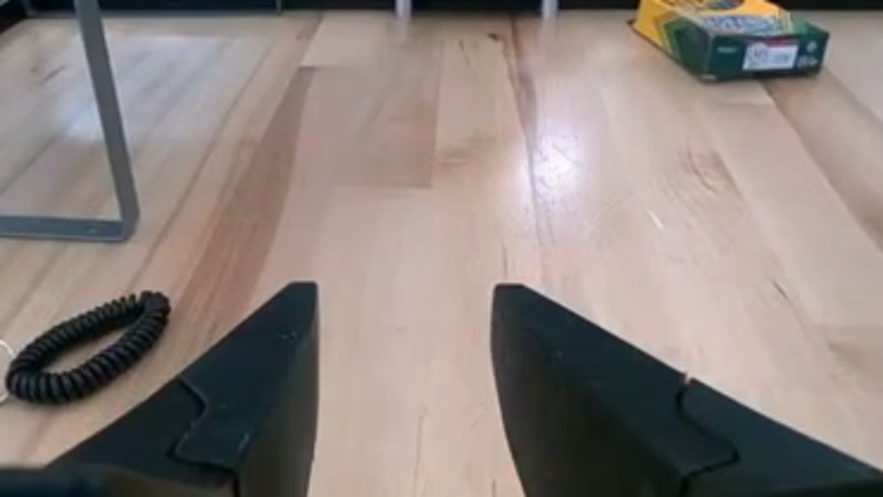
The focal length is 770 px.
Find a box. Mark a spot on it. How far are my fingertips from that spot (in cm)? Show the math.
Where the fingertips would meet: at (411, 324), depth ≈ 11.0 cm
Box: at (722, 29), depth ≈ 45.2 cm
Forward = object depth − fingertip depth = 45.2 − 11.0 = 34.2 cm
Right of the fingertips ≈ 21.5 cm
Down from the fingertips ≈ -11.4 cm
Total distance = √(forward² + right² + down²) = √(34.2² + 21.5² + (-11.4)²) = 42.0 cm
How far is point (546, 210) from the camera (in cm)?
34.1
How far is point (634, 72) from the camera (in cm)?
46.7
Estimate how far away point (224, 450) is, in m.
0.062
